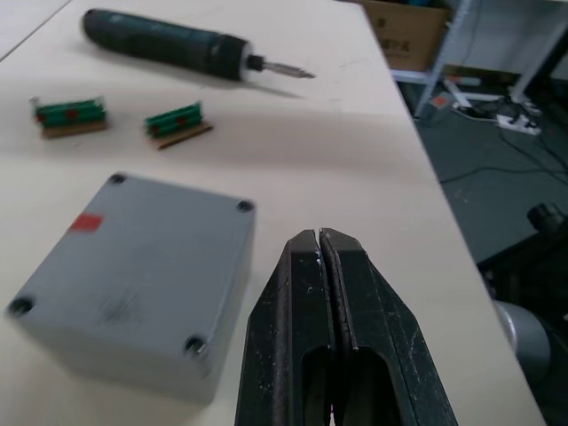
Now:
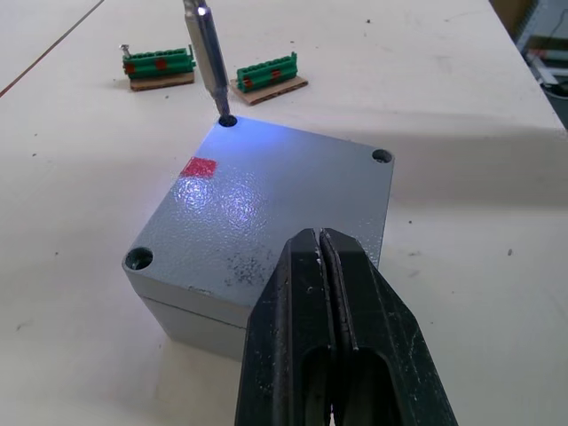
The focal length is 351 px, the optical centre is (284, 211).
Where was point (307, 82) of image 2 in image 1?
[213, 127]
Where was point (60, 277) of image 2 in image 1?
out of view
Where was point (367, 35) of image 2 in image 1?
[272, 79]
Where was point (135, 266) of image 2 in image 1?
[18, 313]
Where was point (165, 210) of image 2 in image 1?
[50, 261]
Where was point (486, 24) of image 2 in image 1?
[377, 68]
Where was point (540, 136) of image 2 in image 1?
[412, 168]
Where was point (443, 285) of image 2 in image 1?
hidden
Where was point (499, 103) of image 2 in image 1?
[380, 140]
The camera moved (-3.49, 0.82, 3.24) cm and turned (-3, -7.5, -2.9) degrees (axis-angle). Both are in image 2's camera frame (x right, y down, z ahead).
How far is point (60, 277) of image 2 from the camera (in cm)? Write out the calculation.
Match in image 1: out of view, so can't triangulate
Depth ≈ 15.5 cm
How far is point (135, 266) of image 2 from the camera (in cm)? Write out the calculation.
Match in image 1: (18, 313)
Lens distortion: small
With the camera's turn undone = (18, 313) rotated by (3, 7.5, 2.9) degrees = (83, 275)
Parallax in x = 83 - 135 = -52 px
Pixels from centre = 83 - 284 = -201 px
Depth = (focal length · move right - pixels from centre · move ahead) / parallax = (351 · (-3.49) - (-201) · 3.24) / (-52) = (-1224.99 - (-651.24)) / (-52) = -573.75 / (-52) = 11.0 cm
